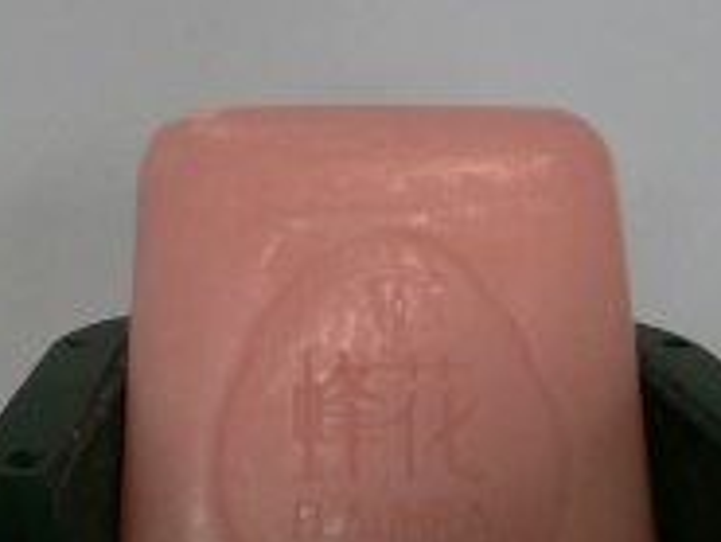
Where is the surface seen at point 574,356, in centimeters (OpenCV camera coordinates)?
(1.9, 0.8, 7.6)

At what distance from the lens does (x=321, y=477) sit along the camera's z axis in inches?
2.72

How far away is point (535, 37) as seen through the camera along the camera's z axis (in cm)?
15.9

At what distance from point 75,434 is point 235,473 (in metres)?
0.014

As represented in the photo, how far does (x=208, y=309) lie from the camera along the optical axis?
0.073 m

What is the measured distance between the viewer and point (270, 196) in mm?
76

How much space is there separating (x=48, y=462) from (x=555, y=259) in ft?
0.154

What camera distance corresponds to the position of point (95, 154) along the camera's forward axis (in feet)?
0.469

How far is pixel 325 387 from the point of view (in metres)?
0.071

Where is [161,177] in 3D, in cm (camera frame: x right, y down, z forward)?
(-1.8, -0.9, 7.7)

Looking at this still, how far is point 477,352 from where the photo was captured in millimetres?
74

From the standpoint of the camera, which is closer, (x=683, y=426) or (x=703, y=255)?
(x=683, y=426)

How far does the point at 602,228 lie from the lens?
0.081 m

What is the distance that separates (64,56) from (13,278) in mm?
43

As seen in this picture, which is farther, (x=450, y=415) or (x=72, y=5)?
(x=72, y=5)

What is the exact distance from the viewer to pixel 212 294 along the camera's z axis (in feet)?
0.240

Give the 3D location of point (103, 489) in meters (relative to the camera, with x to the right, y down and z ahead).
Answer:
(-0.023, 0.019, 0.072)

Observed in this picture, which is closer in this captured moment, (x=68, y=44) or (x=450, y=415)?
(x=450, y=415)

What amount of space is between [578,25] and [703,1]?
2.4 centimetres

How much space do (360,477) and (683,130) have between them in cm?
11.0

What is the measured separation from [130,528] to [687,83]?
0.129 metres
